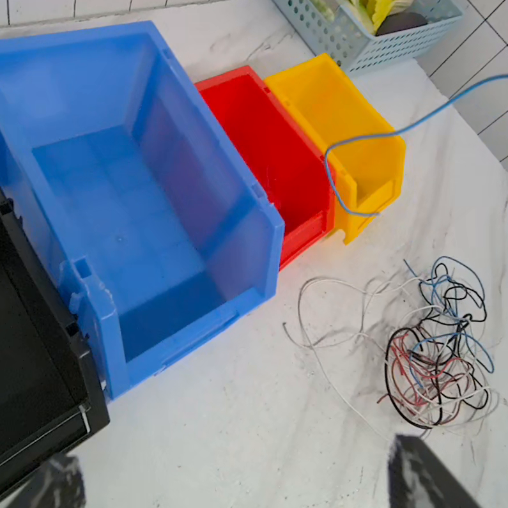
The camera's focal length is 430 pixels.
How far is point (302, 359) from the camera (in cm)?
40.6
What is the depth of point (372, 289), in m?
0.480
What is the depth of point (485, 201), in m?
0.642
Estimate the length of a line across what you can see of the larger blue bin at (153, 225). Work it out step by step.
Actual size ≈ 24.5 cm
Edge pixels: (52, 34), (209, 336)
Size in the image = sqrt((209 - 52)^2 + (336 - 34)^2) = 340 px
